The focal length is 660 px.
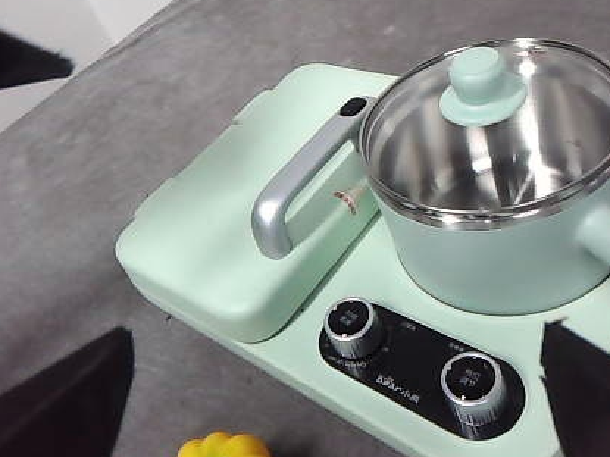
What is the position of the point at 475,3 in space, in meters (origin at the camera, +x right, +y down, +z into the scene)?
(0.197, -0.260, 0.744)

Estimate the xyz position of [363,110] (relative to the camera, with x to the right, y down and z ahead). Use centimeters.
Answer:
(4.1, -8.3, 46.1)

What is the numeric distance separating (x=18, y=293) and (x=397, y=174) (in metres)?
0.43

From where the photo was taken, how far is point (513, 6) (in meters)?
0.71

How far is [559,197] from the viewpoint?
1.077 ft

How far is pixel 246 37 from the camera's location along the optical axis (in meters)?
0.87

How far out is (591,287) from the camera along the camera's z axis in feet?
1.26

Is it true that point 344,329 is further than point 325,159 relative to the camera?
No

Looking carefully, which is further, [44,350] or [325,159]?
[44,350]

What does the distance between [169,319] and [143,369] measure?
47 mm

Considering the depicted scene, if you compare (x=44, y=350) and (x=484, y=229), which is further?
(x=44, y=350)

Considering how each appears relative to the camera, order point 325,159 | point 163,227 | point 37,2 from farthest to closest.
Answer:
point 37,2 > point 163,227 > point 325,159

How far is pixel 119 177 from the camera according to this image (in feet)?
2.45

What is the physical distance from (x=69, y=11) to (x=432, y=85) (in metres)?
1.27

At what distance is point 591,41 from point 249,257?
41.1cm

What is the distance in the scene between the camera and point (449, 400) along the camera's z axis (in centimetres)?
35.7

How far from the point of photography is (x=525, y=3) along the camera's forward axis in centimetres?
71.0

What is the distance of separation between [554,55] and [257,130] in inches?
9.89

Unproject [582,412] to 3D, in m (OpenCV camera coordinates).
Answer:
(0.043, 0.029, 0.104)

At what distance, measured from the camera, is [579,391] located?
103 millimetres

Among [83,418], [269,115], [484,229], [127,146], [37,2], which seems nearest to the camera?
[83,418]

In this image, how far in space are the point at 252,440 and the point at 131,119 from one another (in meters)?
0.52

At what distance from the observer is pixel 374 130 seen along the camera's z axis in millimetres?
413
